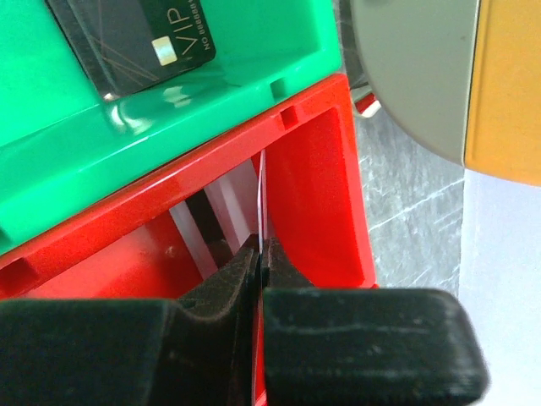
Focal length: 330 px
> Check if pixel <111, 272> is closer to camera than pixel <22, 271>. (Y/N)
N
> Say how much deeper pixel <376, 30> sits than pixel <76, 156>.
Approximately 11.6 cm
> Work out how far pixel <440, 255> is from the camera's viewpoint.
Approximately 47.4 cm
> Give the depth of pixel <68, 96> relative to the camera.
Approximately 13.7 cm
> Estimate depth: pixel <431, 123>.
Approximately 19.8 cm
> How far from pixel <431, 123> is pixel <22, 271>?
Approximately 20.4 cm
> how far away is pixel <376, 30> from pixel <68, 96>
Approximately 17.3 cm
